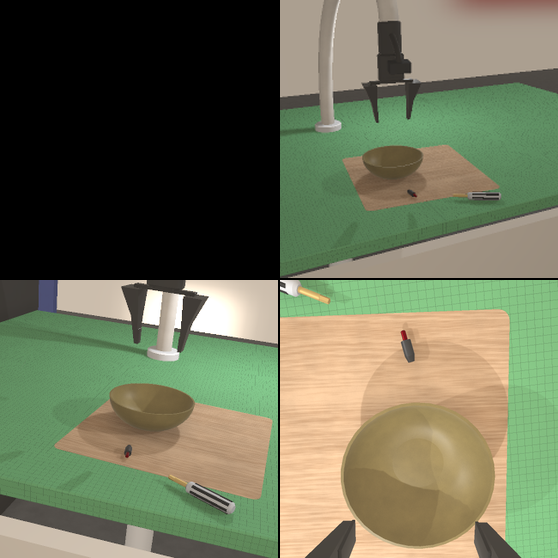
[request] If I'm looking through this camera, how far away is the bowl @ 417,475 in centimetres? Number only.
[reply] 28.7
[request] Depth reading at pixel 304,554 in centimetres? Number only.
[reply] 30.8
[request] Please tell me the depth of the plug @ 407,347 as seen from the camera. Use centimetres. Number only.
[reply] 25.6
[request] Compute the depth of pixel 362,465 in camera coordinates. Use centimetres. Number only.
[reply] 26.7
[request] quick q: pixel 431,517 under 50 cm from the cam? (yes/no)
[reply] Yes
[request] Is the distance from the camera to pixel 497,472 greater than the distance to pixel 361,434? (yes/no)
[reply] Yes
